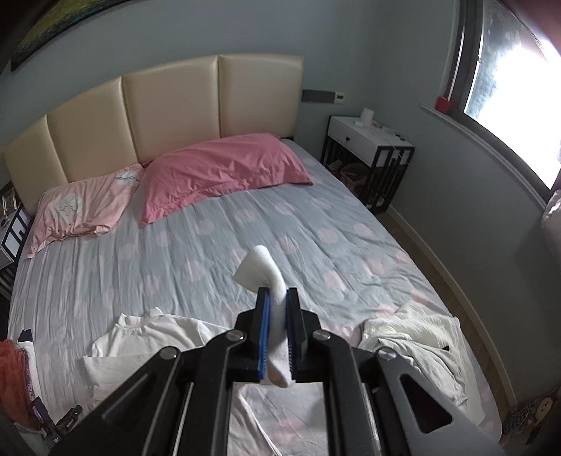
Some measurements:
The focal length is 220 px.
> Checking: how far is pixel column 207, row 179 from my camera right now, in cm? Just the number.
79.3
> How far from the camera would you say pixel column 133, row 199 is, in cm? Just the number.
79.5
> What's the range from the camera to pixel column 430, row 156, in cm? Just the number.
106.0
